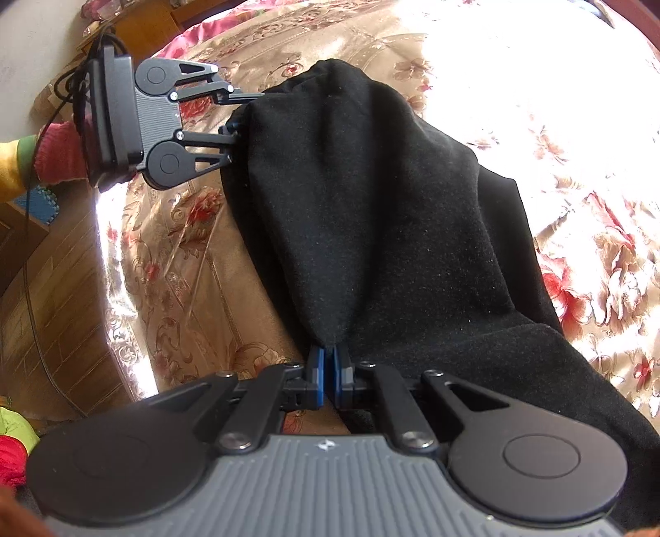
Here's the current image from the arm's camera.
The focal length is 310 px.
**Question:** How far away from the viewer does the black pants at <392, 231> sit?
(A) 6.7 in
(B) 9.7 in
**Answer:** A

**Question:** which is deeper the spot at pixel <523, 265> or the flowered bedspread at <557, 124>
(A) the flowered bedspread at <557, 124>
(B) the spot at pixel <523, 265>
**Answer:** A

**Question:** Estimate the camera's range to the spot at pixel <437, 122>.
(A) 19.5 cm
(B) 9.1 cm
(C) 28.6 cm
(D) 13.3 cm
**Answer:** C

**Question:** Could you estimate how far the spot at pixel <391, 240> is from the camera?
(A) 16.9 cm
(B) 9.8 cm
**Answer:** A

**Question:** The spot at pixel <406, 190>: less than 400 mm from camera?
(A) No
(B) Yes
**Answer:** B

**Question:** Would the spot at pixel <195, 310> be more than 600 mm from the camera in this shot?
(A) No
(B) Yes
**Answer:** A

